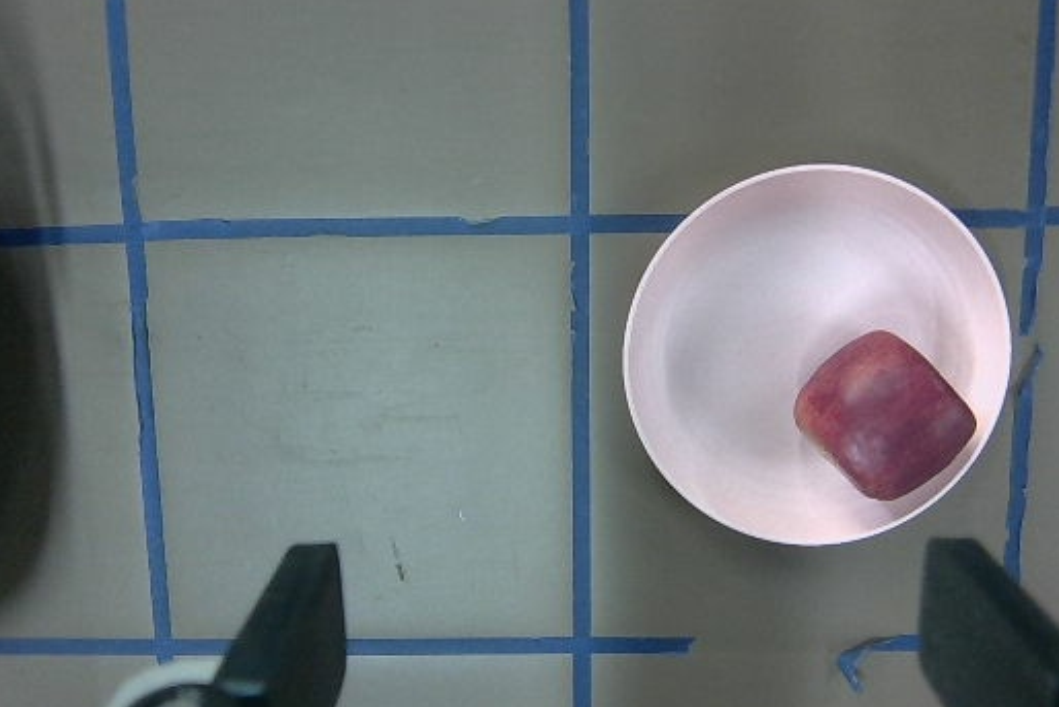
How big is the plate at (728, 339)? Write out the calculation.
Physical span ≈ 19.6 cm
Edges: (623, 355), (1010, 355)
Span in the image = 1010 - 623 = 387 px
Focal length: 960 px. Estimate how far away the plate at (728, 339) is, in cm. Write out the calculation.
Depth = focal length · physical span / span in the image = 960 · 19.6 / 387 = 48.6 cm
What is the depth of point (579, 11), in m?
0.496
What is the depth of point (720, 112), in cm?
50.2
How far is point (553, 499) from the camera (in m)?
0.534
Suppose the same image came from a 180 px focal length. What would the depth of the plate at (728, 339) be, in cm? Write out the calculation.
Depth = focal length · physical span / span in the image = 180 · 19.6 / 387 = 9.1 cm
